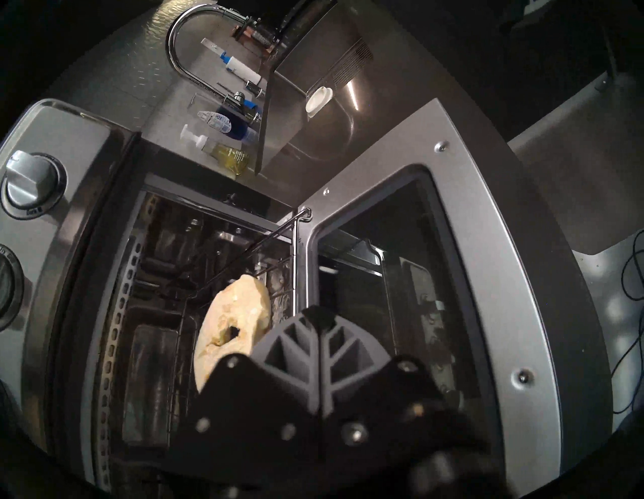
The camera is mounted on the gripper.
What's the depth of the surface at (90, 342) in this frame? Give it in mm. 124mm.
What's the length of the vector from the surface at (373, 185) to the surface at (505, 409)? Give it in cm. 17.6cm.
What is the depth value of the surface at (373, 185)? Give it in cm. 20.8cm.
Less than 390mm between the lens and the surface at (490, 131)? Yes.
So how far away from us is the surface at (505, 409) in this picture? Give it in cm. 9.3cm.
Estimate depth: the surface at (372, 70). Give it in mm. 401mm.
